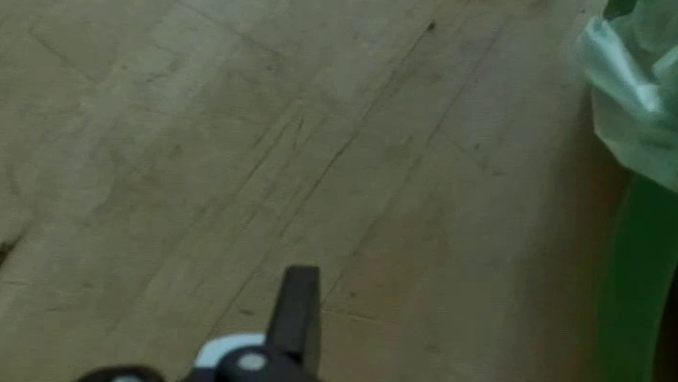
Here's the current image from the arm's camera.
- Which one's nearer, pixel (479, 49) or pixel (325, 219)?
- Pixel (325, 219).
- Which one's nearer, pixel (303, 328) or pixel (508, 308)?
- Pixel (303, 328).
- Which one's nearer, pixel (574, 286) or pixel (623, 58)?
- Pixel (623, 58).
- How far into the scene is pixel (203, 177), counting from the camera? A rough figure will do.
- About 217mm.
